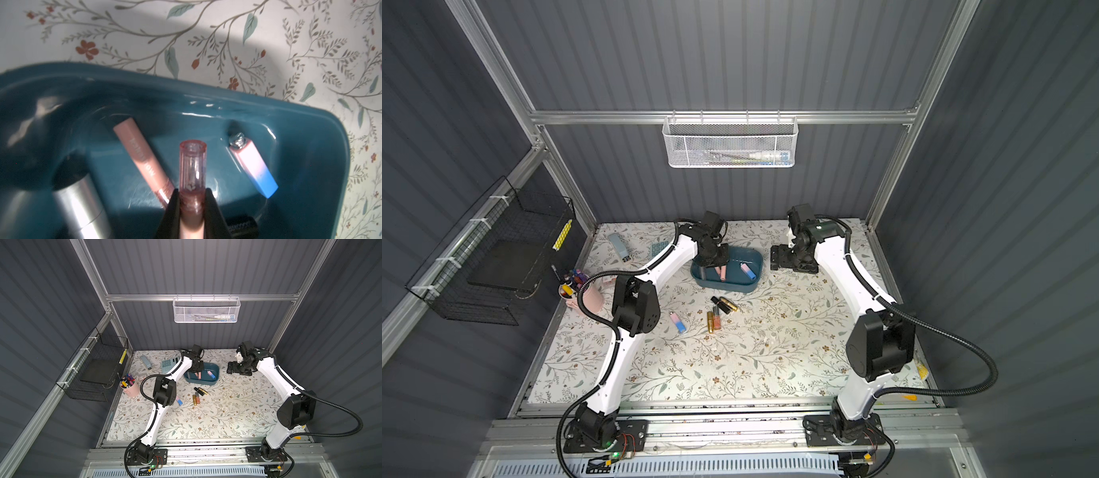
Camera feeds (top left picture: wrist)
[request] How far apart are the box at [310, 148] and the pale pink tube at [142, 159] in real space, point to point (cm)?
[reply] 15.4 centimetres
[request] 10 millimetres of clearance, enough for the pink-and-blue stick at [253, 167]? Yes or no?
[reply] no
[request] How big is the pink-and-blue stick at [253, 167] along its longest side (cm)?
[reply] 7.7 centimetres
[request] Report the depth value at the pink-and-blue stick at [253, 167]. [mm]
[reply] 136 millimetres
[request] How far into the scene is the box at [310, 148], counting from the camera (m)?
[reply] 0.127 metres
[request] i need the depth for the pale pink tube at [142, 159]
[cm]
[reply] 11.2 centimetres
